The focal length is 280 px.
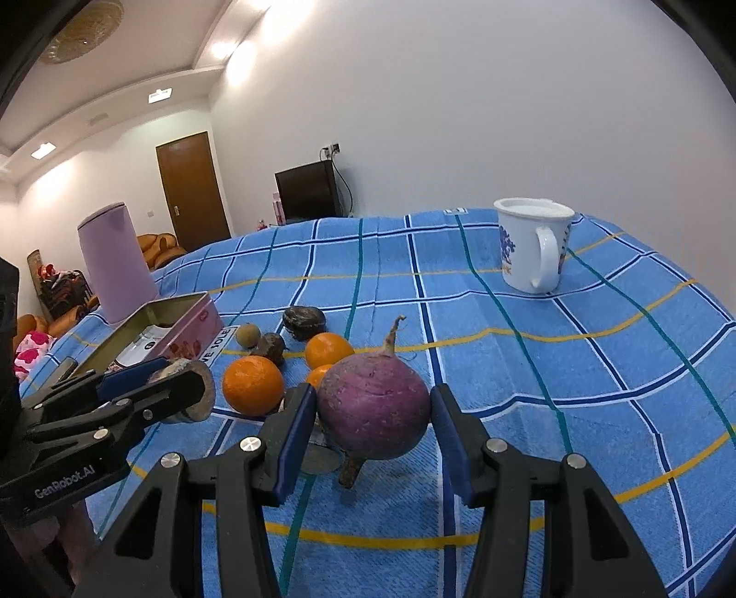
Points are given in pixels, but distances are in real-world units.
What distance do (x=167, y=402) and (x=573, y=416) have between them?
22.5cm

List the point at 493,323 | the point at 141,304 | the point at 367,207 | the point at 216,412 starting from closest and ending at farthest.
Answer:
1. the point at 216,412
2. the point at 493,323
3. the point at 141,304
4. the point at 367,207

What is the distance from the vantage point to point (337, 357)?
0.204 meters

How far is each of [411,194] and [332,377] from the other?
1526mm

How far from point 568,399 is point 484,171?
4.051ft

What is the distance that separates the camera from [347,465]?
115 millimetres

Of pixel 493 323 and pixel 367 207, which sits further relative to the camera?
pixel 367 207

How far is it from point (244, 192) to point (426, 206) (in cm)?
269.4

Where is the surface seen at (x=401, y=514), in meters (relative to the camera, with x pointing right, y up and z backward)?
(0.016, -0.101, -0.118)

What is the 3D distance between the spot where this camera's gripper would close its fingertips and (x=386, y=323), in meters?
0.146

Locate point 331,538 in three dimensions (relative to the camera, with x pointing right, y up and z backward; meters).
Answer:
(-0.019, -0.111, -0.108)

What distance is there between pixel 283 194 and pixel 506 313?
231.8cm

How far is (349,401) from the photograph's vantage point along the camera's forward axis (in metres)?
0.101

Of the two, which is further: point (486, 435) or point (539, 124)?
point (539, 124)

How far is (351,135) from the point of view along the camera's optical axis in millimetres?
1524

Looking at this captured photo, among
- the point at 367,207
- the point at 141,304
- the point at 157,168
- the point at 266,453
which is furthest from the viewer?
the point at 157,168

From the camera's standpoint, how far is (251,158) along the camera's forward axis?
2.591 m

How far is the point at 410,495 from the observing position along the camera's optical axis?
0.126 meters

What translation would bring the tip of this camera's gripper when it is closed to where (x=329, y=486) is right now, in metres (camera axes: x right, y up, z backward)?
(-0.024, -0.058, -0.007)

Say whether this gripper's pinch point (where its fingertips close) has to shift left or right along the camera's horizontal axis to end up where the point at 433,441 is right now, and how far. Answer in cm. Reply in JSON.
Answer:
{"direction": "right", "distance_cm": 3.6}

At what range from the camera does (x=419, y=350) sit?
0.229m

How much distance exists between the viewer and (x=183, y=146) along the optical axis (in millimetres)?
2992

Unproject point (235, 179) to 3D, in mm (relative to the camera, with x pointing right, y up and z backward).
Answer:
(-1812, 1839, -3144)

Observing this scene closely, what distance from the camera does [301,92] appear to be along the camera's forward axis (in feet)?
5.263

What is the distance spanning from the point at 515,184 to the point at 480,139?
25.8cm

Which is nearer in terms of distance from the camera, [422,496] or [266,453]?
[266,453]

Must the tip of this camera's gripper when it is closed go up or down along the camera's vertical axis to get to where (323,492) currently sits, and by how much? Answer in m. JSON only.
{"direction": "down", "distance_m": 0.061}
